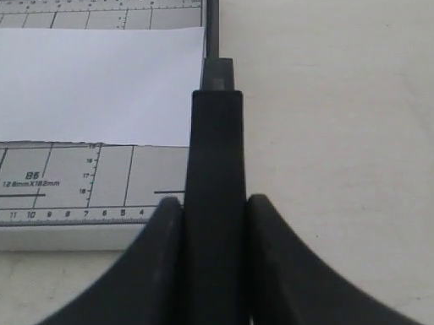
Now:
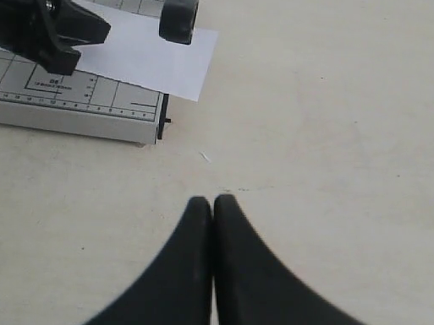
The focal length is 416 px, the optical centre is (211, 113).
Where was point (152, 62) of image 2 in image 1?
[180, 109]
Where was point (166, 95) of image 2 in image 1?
hidden
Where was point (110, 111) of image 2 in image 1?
[122, 215]
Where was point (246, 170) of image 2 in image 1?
[364, 270]
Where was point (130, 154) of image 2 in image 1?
hidden
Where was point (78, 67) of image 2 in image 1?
[68, 143]
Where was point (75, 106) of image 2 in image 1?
[67, 216]
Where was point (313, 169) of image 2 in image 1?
out of view
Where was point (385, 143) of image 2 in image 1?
out of view
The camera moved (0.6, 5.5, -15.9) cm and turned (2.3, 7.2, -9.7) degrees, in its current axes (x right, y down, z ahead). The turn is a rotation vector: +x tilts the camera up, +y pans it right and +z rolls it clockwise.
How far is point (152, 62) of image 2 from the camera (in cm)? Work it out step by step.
Same point in image 1: (180, 109)
Lens distortion: small
With the camera's turn undone = (180, 109) rotated by (-2.3, -7.2, 9.7) degrees = (127, 116)
Disparity in y = 116 - 62 = 54 px
Pixels from centre = 116 - 113 = 3 px
Depth = (focal length * move down - pixels from centre * move ahead) / disparity = (416 * 5.5 - 3 * (-15.9)) / 54 = (2288 - (-47.7)) / 54 = 2335.7 / 54 = 43.3 cm
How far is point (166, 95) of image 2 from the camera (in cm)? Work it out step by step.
Same point in image 1: hidden, so can't triangulate
Estimated depth ≈ 39.8 cm
